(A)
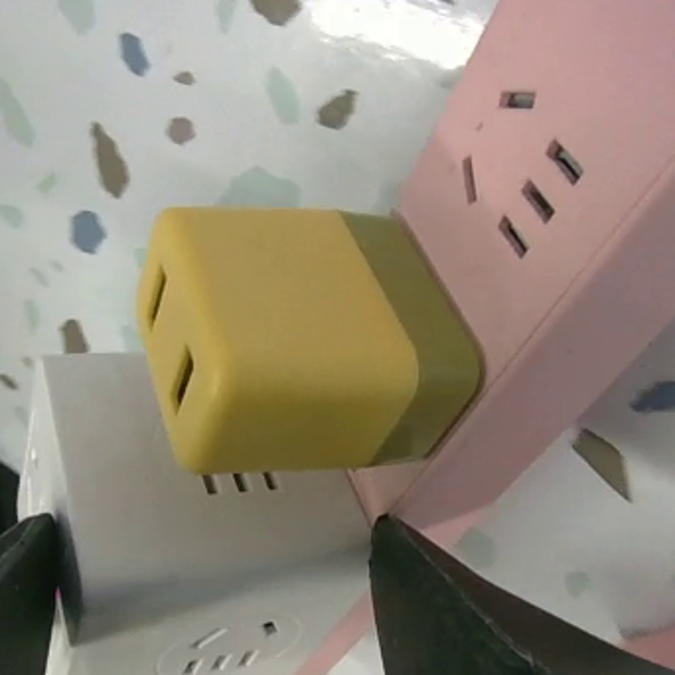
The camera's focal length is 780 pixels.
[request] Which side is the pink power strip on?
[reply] Right
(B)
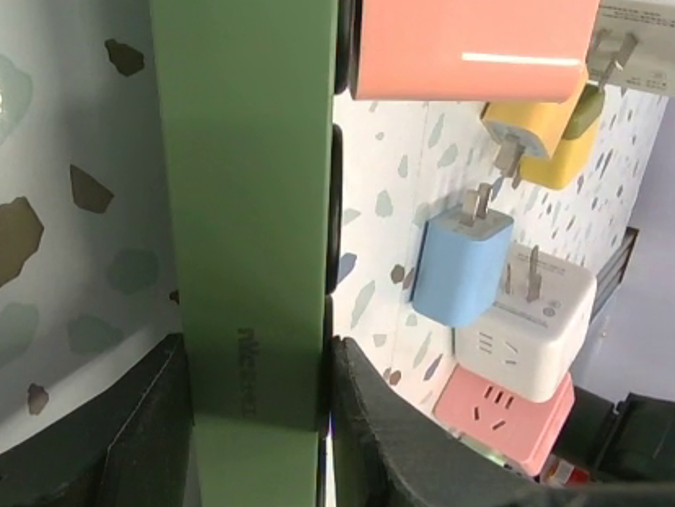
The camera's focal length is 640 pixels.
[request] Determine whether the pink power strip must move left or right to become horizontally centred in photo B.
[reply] Left
